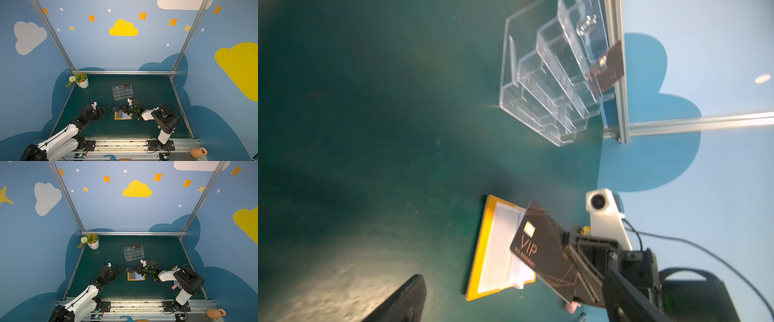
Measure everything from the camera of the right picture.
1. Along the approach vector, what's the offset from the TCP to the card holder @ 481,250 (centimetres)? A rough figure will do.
8cm
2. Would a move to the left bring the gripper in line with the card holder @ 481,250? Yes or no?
Yes
